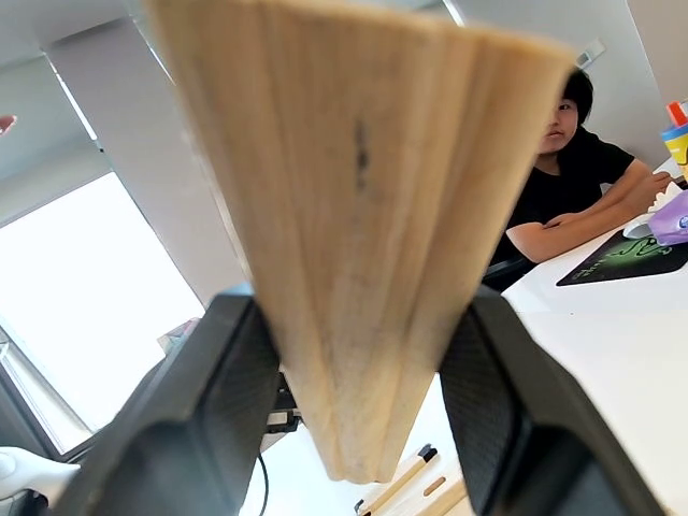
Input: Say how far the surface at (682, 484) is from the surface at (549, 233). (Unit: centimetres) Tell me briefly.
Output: Roughly 80.1 centimetres.
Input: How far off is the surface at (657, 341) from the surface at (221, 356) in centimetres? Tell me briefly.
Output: Estimated: 54.2 centimetres.
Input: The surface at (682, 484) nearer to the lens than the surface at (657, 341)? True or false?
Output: true
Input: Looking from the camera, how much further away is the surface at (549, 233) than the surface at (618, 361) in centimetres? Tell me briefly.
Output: Around 51.6 centimetres, I think.
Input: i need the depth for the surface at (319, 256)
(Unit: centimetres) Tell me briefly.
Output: Its depth is about 6.3 centimetres.
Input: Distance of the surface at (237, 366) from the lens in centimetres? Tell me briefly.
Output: The surface at (237, 366) sits about 6.5 centimetres away.
